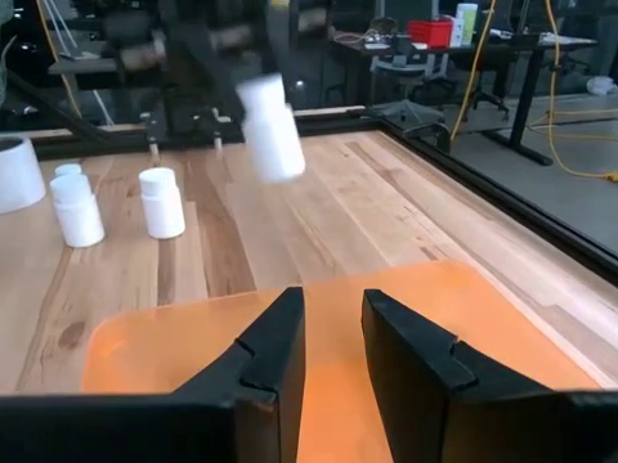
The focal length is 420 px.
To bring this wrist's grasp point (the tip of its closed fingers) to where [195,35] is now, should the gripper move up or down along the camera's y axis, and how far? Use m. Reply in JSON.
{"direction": "up", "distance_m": 0.158}

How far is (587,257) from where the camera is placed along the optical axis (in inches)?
16.29

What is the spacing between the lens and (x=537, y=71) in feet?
9.484

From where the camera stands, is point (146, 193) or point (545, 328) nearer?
point (545, 328)

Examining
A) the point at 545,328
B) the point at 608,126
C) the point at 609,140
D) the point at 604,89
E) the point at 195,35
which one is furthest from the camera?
the point at 604,89

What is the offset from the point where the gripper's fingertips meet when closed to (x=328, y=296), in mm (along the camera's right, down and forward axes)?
(6, 27, 183)

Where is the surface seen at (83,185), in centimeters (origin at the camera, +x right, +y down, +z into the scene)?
(-22.6, -4.6, 40.9)

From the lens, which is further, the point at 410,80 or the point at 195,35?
the point at 410,80

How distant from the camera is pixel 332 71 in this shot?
300.8 centimetres

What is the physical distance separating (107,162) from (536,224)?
59.4 centimetres

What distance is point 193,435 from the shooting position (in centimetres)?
3.5

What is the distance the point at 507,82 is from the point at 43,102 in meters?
3.882

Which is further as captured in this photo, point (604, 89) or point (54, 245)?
point (604, 89)

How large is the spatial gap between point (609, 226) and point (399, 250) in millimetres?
2293

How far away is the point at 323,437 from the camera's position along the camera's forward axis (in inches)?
9.80

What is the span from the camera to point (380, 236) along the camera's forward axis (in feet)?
1.492

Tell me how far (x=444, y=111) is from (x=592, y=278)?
11.435 ft

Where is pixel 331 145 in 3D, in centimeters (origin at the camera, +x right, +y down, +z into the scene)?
(3.8, -14.5, 70.8)

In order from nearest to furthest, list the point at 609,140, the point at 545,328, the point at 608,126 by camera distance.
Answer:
the point at 545,328 < the point at 609,140 < the point at 608,126

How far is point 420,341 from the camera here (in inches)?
2.93

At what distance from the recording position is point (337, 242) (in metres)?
0.443

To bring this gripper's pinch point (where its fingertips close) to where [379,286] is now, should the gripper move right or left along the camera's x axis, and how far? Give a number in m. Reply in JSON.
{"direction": "right", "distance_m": 0.042}

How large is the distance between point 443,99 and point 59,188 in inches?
142.38

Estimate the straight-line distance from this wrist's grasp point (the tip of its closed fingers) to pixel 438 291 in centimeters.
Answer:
22.0

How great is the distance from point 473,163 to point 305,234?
9.008ft

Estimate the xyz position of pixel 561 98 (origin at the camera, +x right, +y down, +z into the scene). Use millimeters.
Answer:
(2472, -1304, 4117)

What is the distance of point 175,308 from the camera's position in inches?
10.12
